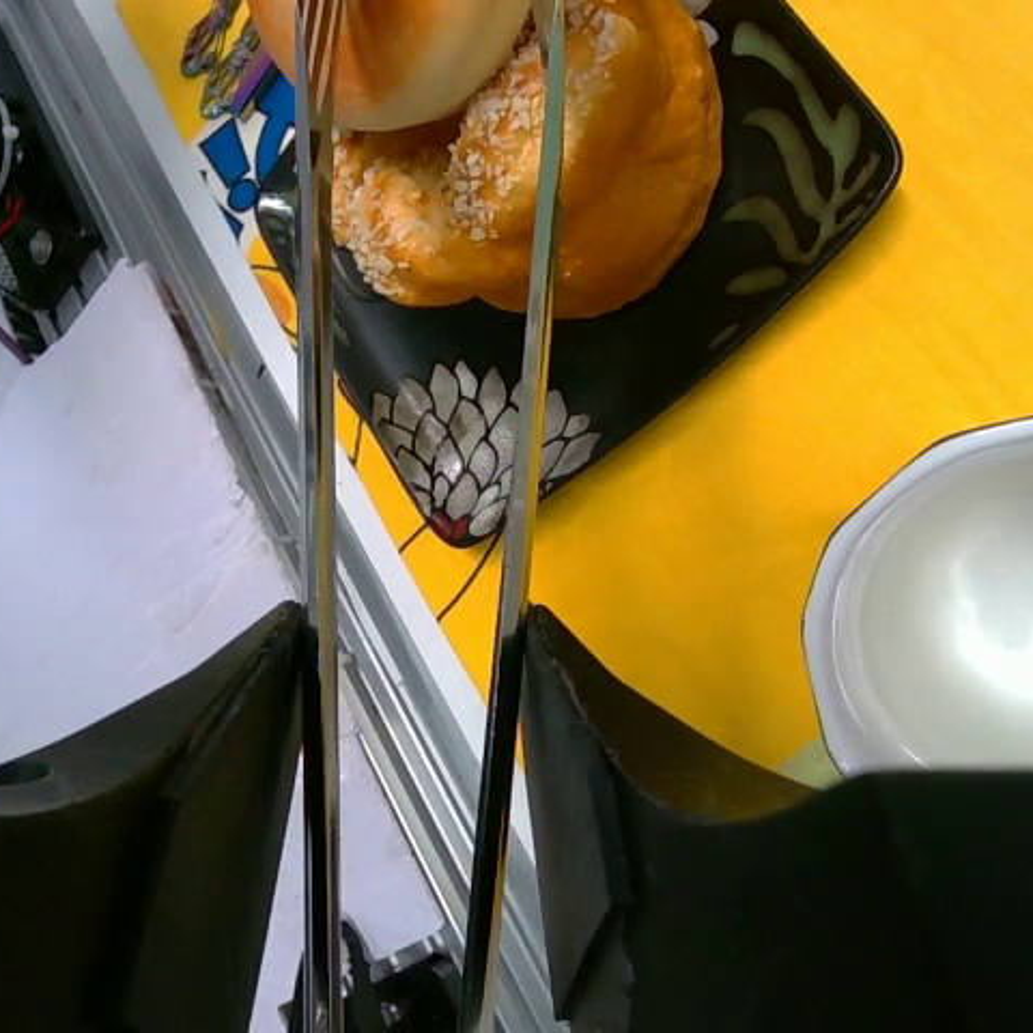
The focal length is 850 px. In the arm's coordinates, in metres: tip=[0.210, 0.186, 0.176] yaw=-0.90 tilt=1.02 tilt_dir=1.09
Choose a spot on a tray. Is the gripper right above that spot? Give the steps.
Tray: pixel (816, 160)
Spot straight below the gripper: (695, 583)
Gap right in the picture ≈ 0.043 m
Gap up in the picture ≈ 0.124 m
Picture right, in the arm's axes = (cos(yaw), sin(yaw)) = (cos(-0.90), sin(-0.90)) = (0.622, -0.783)
Picture up, in the arm's axes = (-sin(yaw), cos(yaw)) = (0.783, 0.622)
Move = gap right × picture right + gap up × picture up = 0.043 × (0.622, -0.783) + 0.124 × (0.783, 0.622) = (0.124, 0.043) m
Goal = tip + move = (0.210, 0.186) + (0.124, 0.043) = (0.334, 0.229) m
Length of the move = √(0.124² + 0.043²) = 0.131 m
Lined up (within 0.02 m)? 0.131 ≥ 0.02, so no
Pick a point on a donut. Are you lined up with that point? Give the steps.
Donut: pixel (433, 199)
Spot straight below the gripper: (695, 583)
Gap right in the picture ≈ -0.046 m
Gap up in the picture ≈ 0.109 m
Picture right, in the arm's axes = (cos(yaw), sin(yaw)) = (cos(-0.90), sin(-0.90)) = (0.622, -0.783)
Picture up, in the arm's axes = (-sin(yaw), cos(yaw)) = (0.783, 0.622)
Move = gap right × picture right + gap up × picture up = -0.046 × (0.622, -0.783) + 0.109 × (0.783, 0.622) = (0.057, 0.104) m
Goal = tip + move = (0.210, 0.186) + (0.057, 0.104) = (0.267, 0.290) m
Length of the move = √(0.057² + 0.104²) = 0.119 m
Lined up (within 0.02 m)? 0.119 ≥ 0.02, so no
